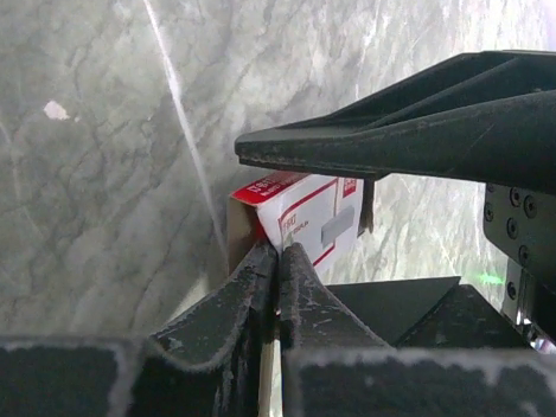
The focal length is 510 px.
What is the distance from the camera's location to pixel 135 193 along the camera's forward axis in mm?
132

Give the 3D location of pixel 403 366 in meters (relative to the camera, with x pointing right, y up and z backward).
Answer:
(0.008, -0.010, -0.033)

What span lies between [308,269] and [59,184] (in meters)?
0.059

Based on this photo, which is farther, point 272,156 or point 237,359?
point 272,156

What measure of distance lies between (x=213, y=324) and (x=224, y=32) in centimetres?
9.6

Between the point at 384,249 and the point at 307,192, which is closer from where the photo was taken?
the point at 307,192

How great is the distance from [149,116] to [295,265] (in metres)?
0.054

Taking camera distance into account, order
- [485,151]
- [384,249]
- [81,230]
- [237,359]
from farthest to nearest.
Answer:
[384,249], [81,230], [485,151], [237,359]

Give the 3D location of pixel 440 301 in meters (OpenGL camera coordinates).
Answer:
(0.050, -0.028, -0.156)

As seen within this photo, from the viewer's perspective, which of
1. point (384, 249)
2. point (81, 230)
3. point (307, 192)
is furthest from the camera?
point (384, 249)

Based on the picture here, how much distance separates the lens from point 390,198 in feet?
0.794

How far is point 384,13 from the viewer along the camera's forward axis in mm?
226

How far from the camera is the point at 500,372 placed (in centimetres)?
3.3

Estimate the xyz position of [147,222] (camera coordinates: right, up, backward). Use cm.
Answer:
(-3.4, -0.3, -13.5)

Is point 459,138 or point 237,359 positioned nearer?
point 237,359

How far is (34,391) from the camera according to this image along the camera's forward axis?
0.033 m

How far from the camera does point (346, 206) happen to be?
0.180 metres

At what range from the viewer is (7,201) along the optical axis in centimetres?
10.8

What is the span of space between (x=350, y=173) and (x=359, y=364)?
9.3 centimetres

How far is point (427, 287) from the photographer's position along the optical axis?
16.4cm

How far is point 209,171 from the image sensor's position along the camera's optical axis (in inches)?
5.93

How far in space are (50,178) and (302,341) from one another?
7.0 cm

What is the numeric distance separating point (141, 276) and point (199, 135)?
42 mm
